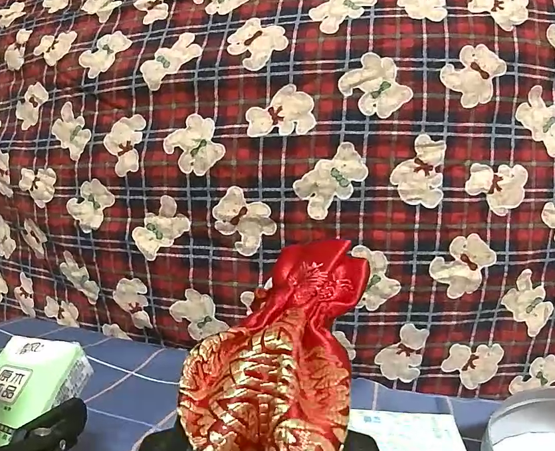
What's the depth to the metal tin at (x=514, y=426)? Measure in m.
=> Its depth is about 0.289 m.
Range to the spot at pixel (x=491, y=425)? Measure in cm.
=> It's roughly 23.9 cm from the lens.
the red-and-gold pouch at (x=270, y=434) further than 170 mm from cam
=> no
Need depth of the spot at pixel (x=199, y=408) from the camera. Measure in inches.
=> About 3.7 in.
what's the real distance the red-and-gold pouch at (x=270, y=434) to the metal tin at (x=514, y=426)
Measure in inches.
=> Straight line: 12.8 in.
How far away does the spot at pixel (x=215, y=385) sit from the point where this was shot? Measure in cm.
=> I'd estimate 9.8 cm.
